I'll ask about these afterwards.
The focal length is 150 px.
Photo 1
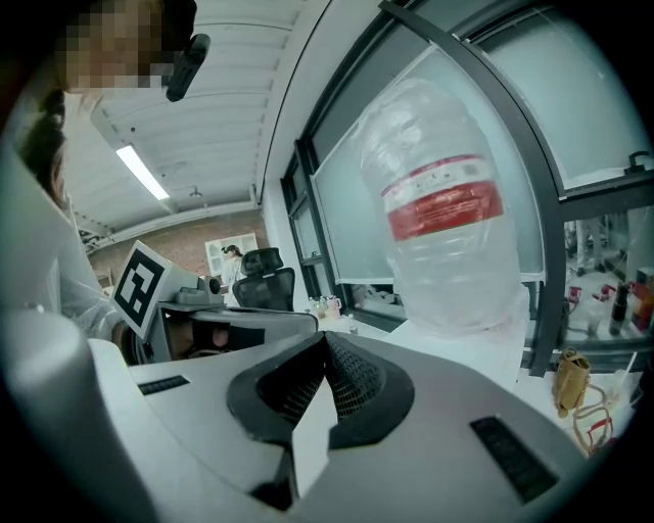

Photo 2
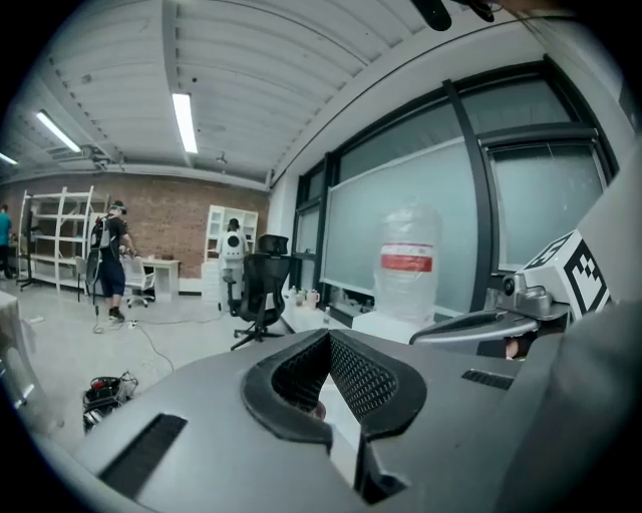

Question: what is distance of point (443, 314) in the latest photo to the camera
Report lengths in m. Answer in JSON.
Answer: {"value_m": 0.82}

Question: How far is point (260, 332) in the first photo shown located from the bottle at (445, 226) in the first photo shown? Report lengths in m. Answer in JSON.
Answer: {"value_m": 0.26}

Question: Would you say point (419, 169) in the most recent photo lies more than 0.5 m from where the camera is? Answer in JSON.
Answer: {"value": true}

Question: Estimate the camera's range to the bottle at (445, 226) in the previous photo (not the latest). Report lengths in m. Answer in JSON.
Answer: {"value_m": 0.19}

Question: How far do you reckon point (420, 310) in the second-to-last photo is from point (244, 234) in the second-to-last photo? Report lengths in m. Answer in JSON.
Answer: {"value_m": 3.58}

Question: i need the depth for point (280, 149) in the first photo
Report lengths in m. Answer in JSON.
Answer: {"value_m": 1.79}

